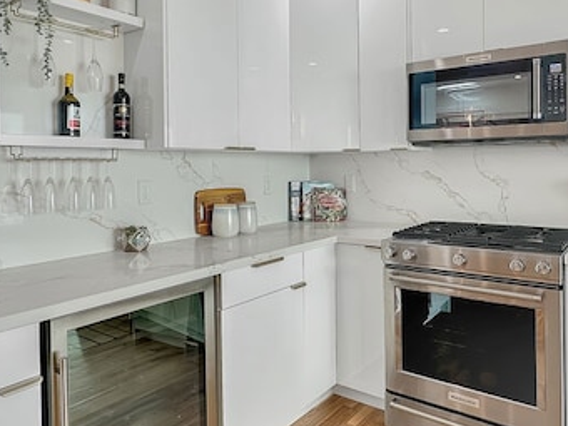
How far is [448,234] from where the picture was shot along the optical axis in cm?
229

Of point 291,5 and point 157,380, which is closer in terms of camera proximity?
point 157,380

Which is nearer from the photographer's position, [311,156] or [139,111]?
[139,111]

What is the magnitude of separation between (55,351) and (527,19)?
2333 millimetres

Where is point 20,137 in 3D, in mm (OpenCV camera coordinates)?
(-880, -257, 1628)

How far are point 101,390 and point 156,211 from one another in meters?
0.96

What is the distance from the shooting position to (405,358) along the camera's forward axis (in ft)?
7.63

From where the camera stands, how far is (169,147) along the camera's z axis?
2.06 metres

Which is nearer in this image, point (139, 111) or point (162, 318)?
point (162, 318)

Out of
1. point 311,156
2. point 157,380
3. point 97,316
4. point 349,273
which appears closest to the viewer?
point 97,316

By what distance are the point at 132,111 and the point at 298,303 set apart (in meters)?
1.18

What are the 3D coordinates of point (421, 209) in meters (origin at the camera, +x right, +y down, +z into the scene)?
(0.85, -0.03, 2.90)

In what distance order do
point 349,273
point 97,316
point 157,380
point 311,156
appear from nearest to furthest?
point 97,316 → point 157,380 → point 349,273 → point 311,156

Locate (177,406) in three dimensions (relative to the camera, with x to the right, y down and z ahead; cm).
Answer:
(-39, 72, 186)

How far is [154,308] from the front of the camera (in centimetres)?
172

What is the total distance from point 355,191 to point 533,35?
142 cm

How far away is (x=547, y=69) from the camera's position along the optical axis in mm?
2049

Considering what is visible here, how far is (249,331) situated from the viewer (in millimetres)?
2056

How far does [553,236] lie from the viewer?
2177mm

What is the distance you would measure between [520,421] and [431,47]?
70.9 inches

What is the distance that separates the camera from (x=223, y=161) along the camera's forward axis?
273 cm

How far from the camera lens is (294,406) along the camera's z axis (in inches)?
92.4

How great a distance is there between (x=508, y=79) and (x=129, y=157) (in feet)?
5.96
